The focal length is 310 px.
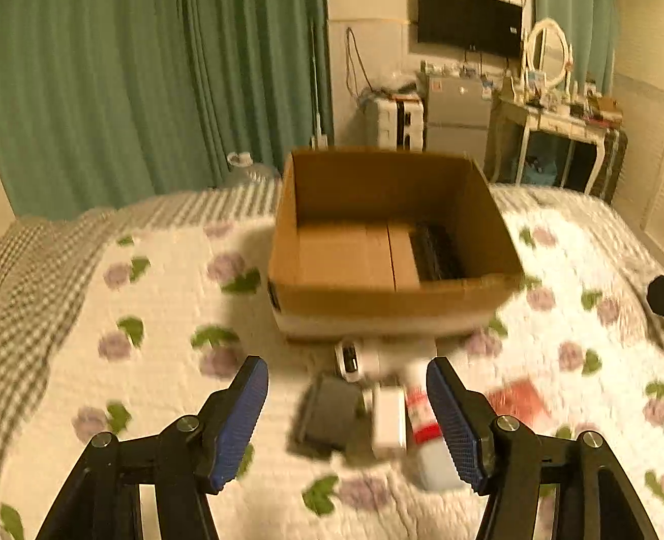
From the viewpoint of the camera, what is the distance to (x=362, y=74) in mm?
1755

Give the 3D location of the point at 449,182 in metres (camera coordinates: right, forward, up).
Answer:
(0.149, 0.370, 0.112)

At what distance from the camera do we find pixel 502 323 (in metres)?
0.322

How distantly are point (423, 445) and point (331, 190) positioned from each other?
0.992 ft

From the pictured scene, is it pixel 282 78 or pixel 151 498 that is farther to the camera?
pixel 282 78

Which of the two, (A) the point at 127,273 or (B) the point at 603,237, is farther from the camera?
(B) the point at 603,237

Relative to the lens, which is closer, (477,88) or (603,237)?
(603,237)

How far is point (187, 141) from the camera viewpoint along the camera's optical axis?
176.9 centimetres

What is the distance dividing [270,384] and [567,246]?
0.462 metres

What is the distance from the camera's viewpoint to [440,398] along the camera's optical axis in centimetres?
9.6

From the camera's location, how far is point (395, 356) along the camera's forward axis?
28.1 centimetres

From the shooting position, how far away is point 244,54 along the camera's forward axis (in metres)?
1.690

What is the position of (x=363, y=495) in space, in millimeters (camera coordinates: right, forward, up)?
(24, 203, -181)

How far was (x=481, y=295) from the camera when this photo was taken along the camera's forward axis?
24.3 centimetres

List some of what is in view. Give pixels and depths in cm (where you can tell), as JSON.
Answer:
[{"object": "open cardboard box", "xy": [388, 295], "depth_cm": 23.7}, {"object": "red label", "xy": [421, 415], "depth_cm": 24.0}, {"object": "black remote", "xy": [436, 252], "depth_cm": 36.9}, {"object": "dark grey case", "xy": [329, 413], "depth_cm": 24.2}, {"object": "checked blanket", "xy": [6, 301]}, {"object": "red flat pack", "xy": [520, 400], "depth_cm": 24.6}]

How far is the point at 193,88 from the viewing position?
1761mm

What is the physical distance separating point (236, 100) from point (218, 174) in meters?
0.568

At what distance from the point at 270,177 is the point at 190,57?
1153mm
